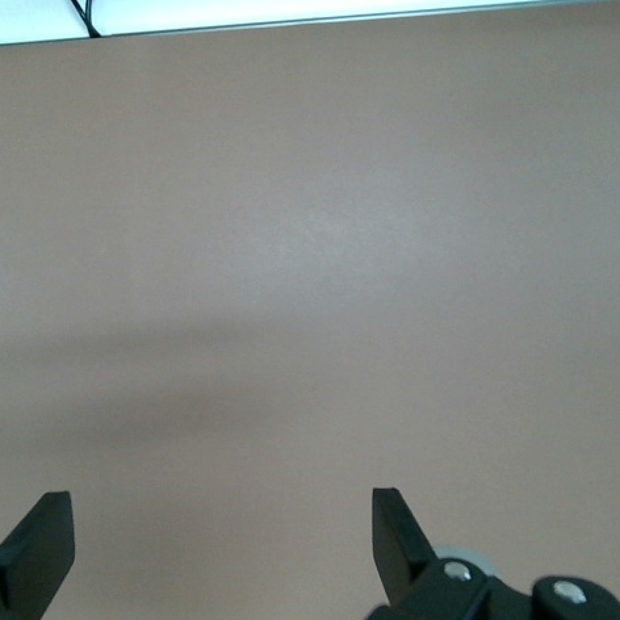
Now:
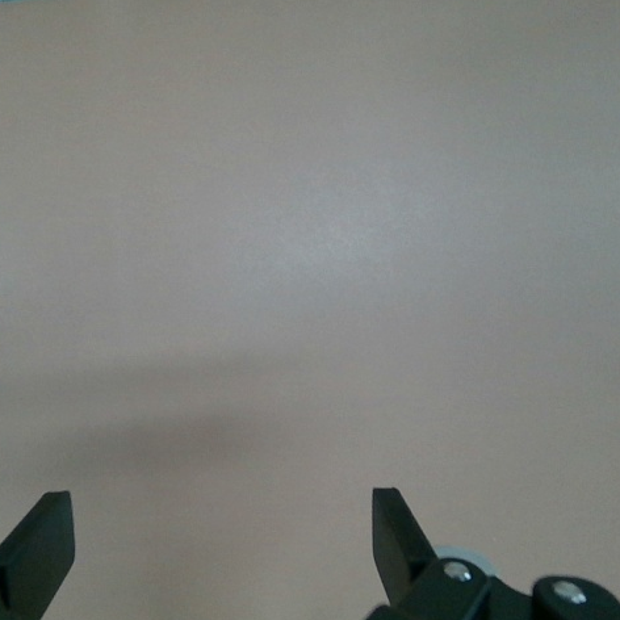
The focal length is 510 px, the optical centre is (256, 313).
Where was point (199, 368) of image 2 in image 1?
[218, 418]
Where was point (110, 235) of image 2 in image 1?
[131, 285]
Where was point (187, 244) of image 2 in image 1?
[207, 295]
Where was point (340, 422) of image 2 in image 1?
[358, 472]
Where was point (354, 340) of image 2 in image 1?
[372, 393]
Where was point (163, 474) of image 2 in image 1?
[181, 522]
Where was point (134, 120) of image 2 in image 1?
[156, 169]
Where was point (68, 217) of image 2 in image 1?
[89, 266]
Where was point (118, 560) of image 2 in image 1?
[135, 604]
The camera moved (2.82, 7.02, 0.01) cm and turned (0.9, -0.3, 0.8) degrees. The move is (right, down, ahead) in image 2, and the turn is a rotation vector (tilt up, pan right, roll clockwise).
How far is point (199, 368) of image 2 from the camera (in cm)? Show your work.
Match in image 1: (218, 418)
Lens distortion: small
Without the rotation = (218, 418) rotated by (-0.9, 0.3, -0.8) degrees = (222, 427)
Parallax in y = 427 - 368 = 59 px
Pixels from centre = 427 - 313 = 114 px
Depth = (focal length * move down - pixels from centre * move ahead) / parallax = (510 * 7.02 - 114 * 0.01) / 59 = (3580.2 - 1.14) / 59 = 3579.06 / 59 = 60.7 cm
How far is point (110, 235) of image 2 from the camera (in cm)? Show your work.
Match in image 1: (131, 285)
Lens distortion: small
Without the rotation = (131, 285) rotated by (-0.9, 0.3, -0.8) degrees = (134, 295)
Parallax in y = 295 - 235 = 60 px
Pixels from centre = 295 - 313 = -18 px
Depth = (focal length * move down - pixels from centre * move ahead) / parallax = (510 * 7.02 - (-18) * 0.01) / 60 = (3580.2 - (-0.18)) / 60 = 3580.38 / 60 = 59.7 cm
